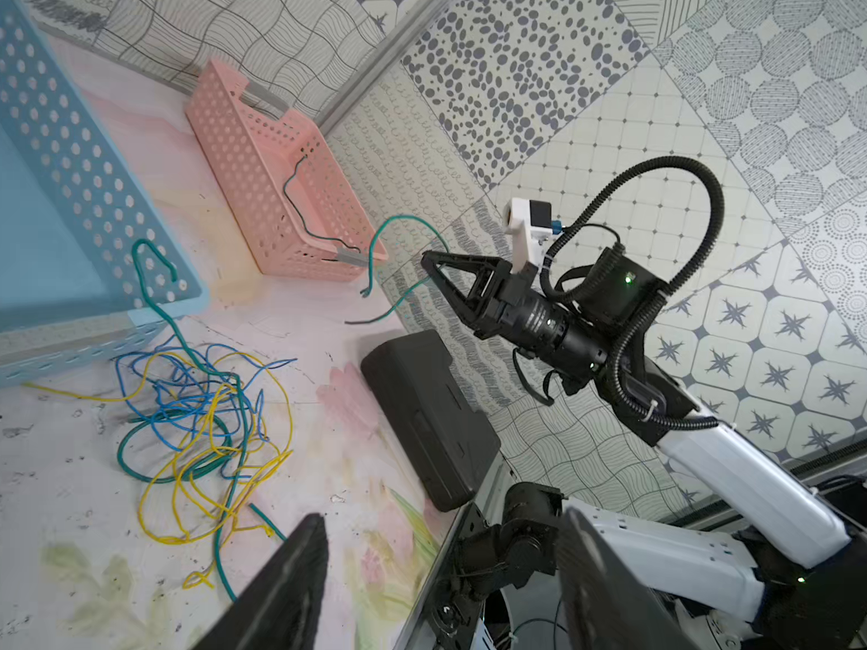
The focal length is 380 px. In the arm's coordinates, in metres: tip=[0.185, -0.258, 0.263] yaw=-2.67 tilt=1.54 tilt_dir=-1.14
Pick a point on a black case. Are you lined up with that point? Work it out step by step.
Black case: pixel (430, 411)
Where the gripper would land if lowered vertically: below the image
Offset right in the image ≈ 0.190 m
Offset up in the image ≈ 0.333 m
Image right, in the arm's axes = (cos(yaw), sin(yaw)) = (cos(-2.67), sin(-2.67)) = (-0.891, -0.454)
Image up, in the arm's axes = (-sin(yaw), cos(yaw)) = (0.454, -0.891)
Move = offset right * image right + offset up * image up = 0.190 * (-0.891, -0.454) + 0.333 * (0.454, -0.891) = (-0.018, -0.383) m
New position = tip + move = (0.185, -0.258) + (-0.018, -0.383) = (0.167, -0.641) m
Distance to move = sqrt((-0.018)^2 + (-0.383)^2) = 0.383 m
Lined up (within 0.02 m)? 0.383 >= 0.02, so no
